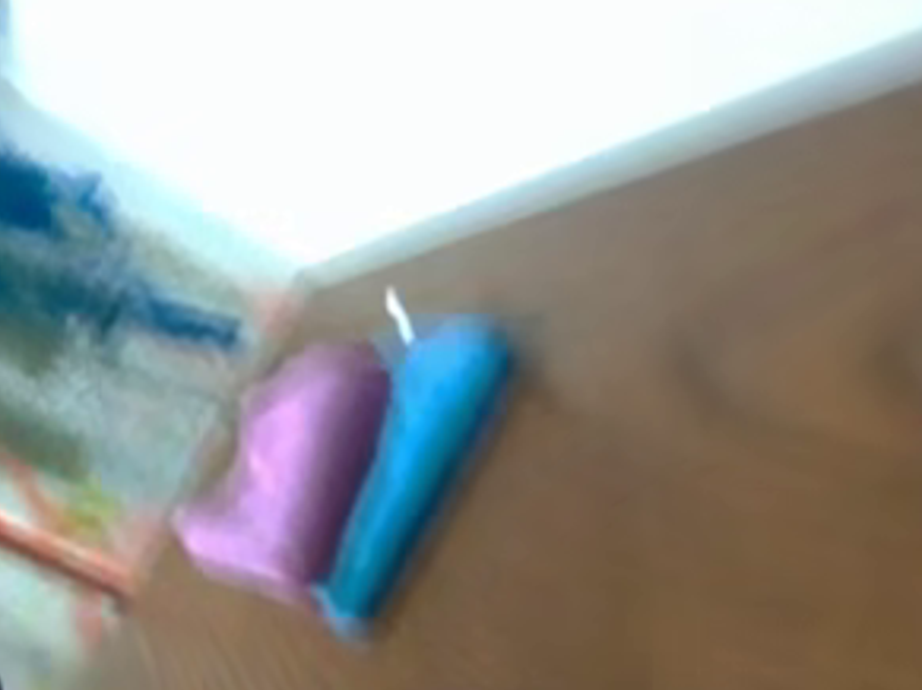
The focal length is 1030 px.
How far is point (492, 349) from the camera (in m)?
0.432
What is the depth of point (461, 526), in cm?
40.3
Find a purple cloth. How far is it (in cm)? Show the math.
Location: (264, 530)
Opposite edges: (237, 581), (331, 345)
Size in the image = sqrt((331 - 237)^2 + (581 - 345)^2) = 254 px
Physical size: about 11.7 cm
Depth = focal length * physical size / size in the image = 1030 * 11.7 / 254 = 47.4 cm
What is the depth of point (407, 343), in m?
0.471
